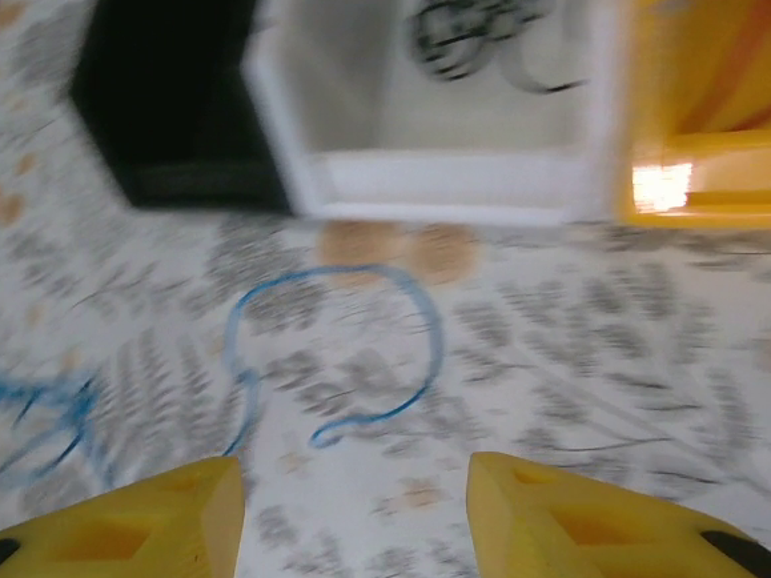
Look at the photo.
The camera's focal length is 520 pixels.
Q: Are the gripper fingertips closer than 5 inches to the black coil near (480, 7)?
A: no
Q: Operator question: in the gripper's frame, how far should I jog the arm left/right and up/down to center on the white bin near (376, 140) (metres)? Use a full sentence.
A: It's 0.013 metres to the right and 0.028 metres up in the gripper's frame.
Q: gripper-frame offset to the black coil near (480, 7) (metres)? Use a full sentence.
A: Shift 0.060 metres to the right, 0.085 metres up and 0.196 metres forward.
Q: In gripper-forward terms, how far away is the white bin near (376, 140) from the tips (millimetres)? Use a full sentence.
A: The approach depth from the fingertips to the white bin near (376, 140) is about 182 millimetres.
